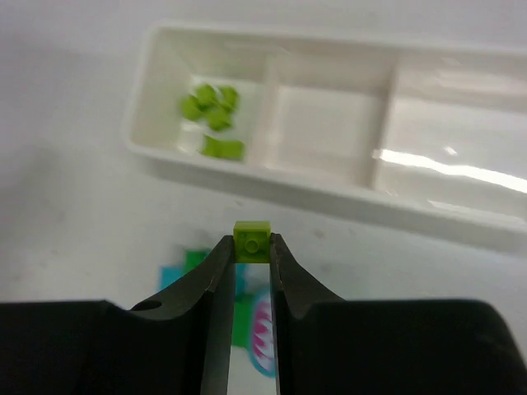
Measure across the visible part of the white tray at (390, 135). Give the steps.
Real size ≈ 12.1 cm
Edge pixels: (322, 210), (337, 41)
Apparent size = √((337 − 322)² + (210 − 41)²) = 170 px
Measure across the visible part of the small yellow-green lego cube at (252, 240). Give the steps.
Real size ≈ 1.8 cm
Edge pixels: (252, 221), (252, 262)
Apparent size = 262 − 221 = 41 px
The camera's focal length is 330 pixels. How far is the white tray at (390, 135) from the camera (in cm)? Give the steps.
Distance from the camera = focal length × real size ÷ apparent size = 330 × 12.1 ÷ 170 = 23.5 cm
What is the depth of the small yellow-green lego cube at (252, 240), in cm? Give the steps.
Distance from the camera = focal length × real size ÷ apparent size = 330 × 1.8 ÷ 41 = 14.5 cm
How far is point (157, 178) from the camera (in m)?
0.297
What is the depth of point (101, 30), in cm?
32.7
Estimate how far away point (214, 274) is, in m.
0.098
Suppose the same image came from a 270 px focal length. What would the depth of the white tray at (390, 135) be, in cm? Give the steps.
Distance from the camera = focal length × real size ÷ apparent size = 270 × 12.1 ÷ 170 = 19.2 cm
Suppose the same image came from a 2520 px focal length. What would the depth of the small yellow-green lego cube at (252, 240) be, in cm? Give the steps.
Distance from the camera = focal length × real size ÷ apparent size = 2520 × 1.8 ÷ 41 = 110.6 cm
